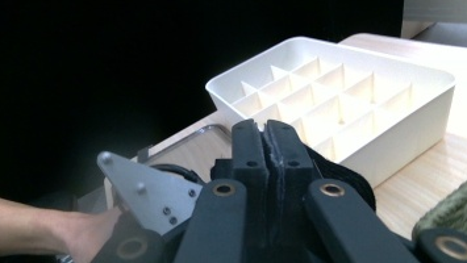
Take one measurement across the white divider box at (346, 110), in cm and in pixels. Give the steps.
True size ≈ 31.9 cm
Edges: (221, 73), (441, 138)
Apparent size = √((441 - 221)² + (138 - 73)²) = 229 px
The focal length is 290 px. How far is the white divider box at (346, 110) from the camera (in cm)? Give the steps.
Depth = focal length × true size / apparent size = 290 × 31.9 / 229 = 40.4 cm
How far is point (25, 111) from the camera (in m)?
1.06
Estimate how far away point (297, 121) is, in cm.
36.2
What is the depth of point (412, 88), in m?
0.35
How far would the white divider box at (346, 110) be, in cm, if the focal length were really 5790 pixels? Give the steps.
Depth = focal length × true size / apparent size = 5790 × 31.9 / 229 = 806.6 cm
